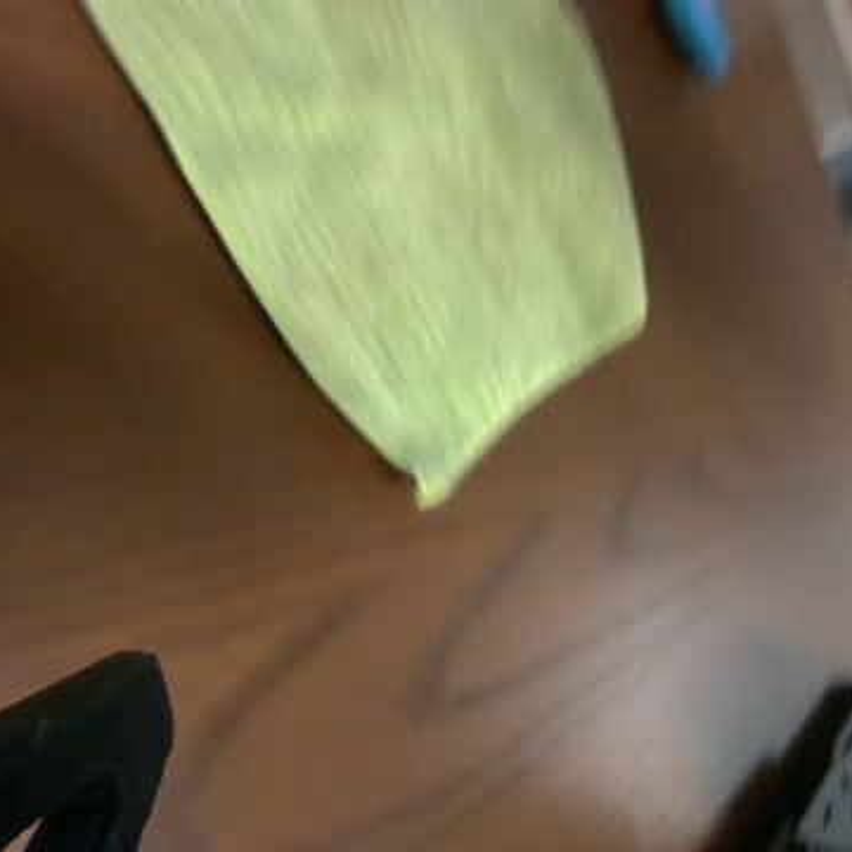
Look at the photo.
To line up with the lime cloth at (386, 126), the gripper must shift left.
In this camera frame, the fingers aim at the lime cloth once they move up.
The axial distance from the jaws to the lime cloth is 27.0cm.
